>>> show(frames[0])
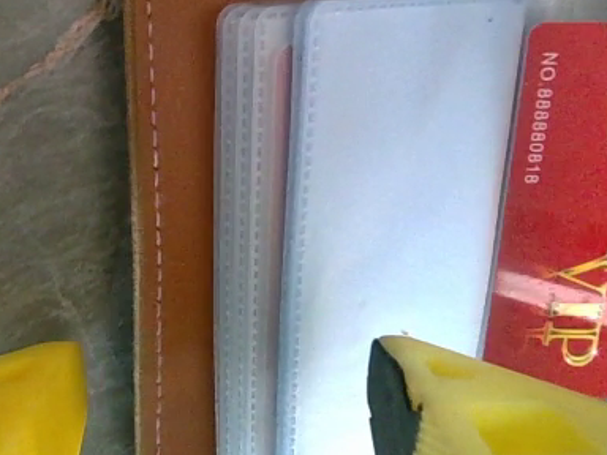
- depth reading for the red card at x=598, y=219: 4.9 inches
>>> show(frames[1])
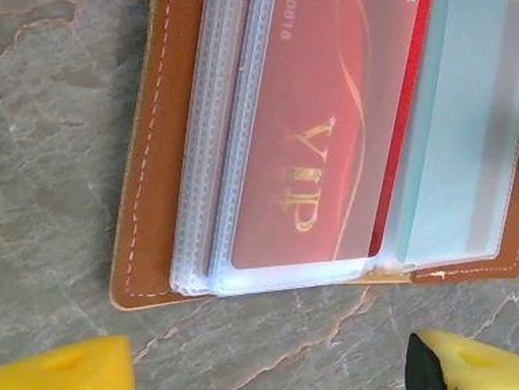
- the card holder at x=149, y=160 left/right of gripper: Left
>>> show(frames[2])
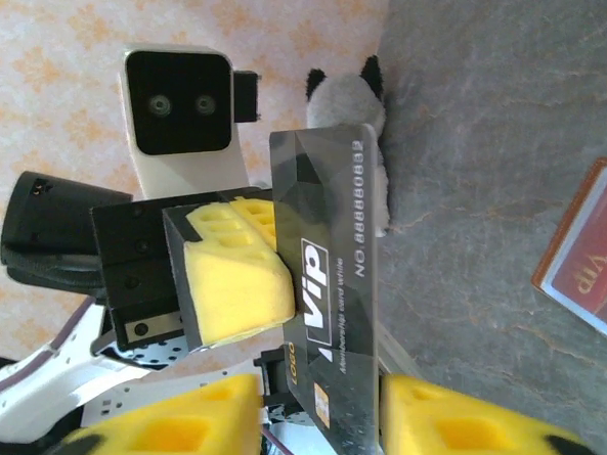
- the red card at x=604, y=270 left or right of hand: Right
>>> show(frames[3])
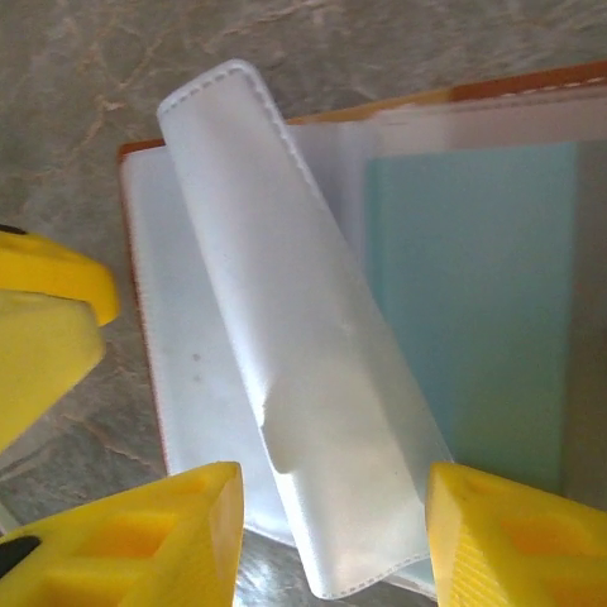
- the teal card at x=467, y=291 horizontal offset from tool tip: 0.9 inches right
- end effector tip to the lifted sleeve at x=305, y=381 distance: 0.8 inches
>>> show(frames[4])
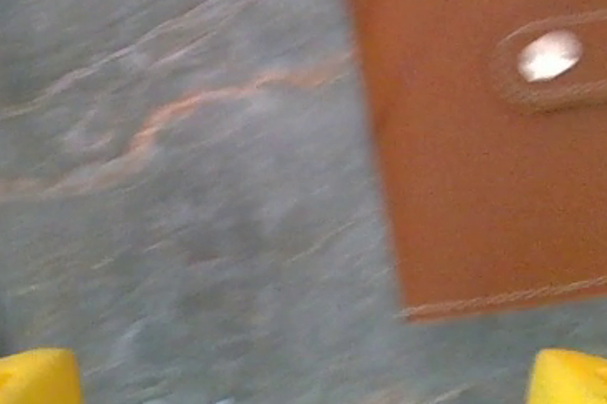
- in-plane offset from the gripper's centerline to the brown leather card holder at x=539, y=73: 2.1 inches right and 0.8 inches up
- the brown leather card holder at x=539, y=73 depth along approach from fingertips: 2.7 inches
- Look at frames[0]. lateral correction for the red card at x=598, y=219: 3.0 inches right
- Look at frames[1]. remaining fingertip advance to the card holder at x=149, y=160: 1.3 inches
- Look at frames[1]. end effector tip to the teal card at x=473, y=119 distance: 4.4 inches
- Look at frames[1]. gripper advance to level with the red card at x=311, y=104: 2.0 inches
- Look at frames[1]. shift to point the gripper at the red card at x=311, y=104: 0.4 inches right and 1.1 inches up
